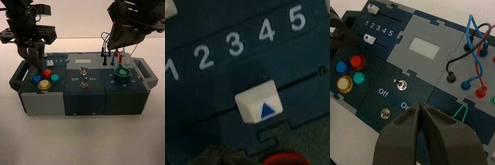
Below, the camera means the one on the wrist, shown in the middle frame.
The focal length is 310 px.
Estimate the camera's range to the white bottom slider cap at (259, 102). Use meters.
0.136 m
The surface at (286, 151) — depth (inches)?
6.1 in
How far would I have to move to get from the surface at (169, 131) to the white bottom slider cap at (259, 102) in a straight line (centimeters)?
4.3 cm
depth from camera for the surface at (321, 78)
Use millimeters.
151 mm
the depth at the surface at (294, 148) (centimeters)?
15.6 cm
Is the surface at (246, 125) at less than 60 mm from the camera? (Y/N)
N
